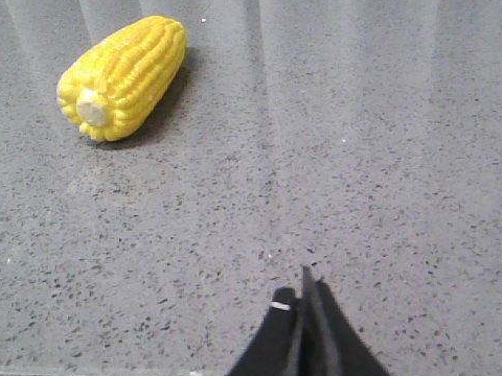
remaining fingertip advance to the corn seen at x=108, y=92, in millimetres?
190 millimetres or so.
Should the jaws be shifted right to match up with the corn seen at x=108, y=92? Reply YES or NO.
NO
